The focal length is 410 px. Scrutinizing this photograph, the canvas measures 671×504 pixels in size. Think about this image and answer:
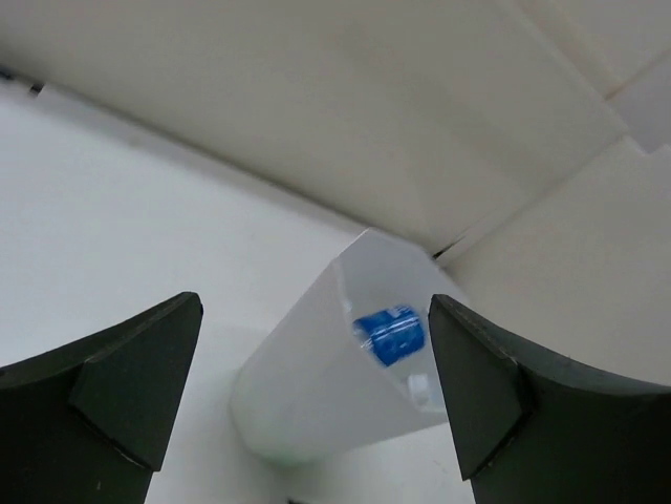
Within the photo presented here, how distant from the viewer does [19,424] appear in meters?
0.064

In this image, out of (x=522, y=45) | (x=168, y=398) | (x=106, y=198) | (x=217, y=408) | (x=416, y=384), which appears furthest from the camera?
(x=522, y=45)

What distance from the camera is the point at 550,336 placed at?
2.998 ft

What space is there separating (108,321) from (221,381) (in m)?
0.167

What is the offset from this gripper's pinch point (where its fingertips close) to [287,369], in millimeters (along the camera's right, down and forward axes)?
(-38, 105, 295)

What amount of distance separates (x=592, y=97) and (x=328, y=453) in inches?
32.56

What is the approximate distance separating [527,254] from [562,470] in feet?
3.446

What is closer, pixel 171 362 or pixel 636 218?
pixel 171 362

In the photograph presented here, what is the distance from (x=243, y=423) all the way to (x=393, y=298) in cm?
25.3

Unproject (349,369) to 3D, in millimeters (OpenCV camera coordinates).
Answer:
(20, 102, 371)

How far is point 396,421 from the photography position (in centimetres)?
38.1

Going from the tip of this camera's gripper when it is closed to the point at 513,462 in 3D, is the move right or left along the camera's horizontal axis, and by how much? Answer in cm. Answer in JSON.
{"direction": "right", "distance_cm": 4.3}

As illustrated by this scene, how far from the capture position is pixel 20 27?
609 millimetres

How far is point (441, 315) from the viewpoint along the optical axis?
0.133 meters

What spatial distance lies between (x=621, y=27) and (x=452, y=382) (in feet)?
2.943

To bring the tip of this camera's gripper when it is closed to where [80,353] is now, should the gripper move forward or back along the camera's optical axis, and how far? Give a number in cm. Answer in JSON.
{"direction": "back", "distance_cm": 6.0}

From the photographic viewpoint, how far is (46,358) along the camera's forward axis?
0.286ft

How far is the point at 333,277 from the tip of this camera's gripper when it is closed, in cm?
24.5

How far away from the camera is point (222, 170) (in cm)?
82.0

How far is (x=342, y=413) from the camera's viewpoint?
40.3 cm

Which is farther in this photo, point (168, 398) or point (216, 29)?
point (216, 29)

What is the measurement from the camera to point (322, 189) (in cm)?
93.9

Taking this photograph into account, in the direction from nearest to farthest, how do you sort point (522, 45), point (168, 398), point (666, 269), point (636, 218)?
point (168, 398)
point (522, 45)
point (666, 269)
point (636, 218)

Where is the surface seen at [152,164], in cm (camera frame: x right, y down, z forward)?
(-30.6, -16.0, 71.6)

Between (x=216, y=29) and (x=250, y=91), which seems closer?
(x=216, y=29)

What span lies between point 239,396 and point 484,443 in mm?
491

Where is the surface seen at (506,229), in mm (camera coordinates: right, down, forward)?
(472, -70, 1078)
